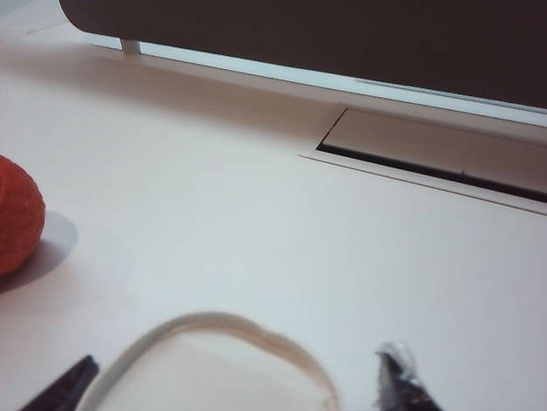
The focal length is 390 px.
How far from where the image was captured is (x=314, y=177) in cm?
31.5

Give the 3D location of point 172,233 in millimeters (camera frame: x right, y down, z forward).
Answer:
(-67, 19, 264)

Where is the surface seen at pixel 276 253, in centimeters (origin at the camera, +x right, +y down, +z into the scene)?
(0.2, 3.0, 25.0)

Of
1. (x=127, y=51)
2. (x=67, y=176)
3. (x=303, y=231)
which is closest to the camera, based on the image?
(x=303, y=231)

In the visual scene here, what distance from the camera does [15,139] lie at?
0.360 metres

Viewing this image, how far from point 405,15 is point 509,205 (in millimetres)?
199

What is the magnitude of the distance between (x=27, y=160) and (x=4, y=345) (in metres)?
0.185

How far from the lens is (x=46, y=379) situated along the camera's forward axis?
18.6cm

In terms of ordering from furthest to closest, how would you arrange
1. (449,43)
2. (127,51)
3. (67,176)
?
(127,51) > (449,43) > (67,176)

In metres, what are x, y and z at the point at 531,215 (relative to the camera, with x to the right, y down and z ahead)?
(0.183, 0.007, 0.280)

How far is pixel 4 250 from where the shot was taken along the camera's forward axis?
21.1cm

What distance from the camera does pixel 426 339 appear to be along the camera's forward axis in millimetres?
203

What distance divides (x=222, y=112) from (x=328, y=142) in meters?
0.119

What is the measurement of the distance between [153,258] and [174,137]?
0.154 metres

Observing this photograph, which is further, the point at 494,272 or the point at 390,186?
the point at 390,186

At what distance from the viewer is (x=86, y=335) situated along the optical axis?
0.670 ft

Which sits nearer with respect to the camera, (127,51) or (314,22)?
(314,22)

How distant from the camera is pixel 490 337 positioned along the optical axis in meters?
0.204

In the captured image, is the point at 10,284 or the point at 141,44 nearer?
the point at 10,284

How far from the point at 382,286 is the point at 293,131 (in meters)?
0.193

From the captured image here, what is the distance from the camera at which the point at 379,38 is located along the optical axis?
0.389 metres

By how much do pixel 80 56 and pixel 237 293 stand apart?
0.463m

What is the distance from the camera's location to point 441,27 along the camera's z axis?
36.2cm
